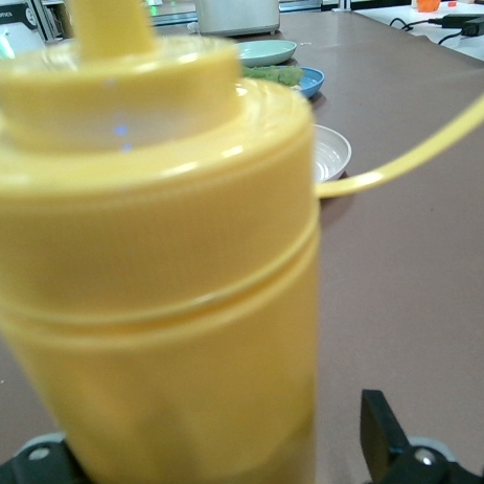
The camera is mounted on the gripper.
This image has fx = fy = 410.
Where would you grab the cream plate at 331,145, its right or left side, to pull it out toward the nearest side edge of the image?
right
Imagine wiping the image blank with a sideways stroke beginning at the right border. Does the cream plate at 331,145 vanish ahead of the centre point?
yes
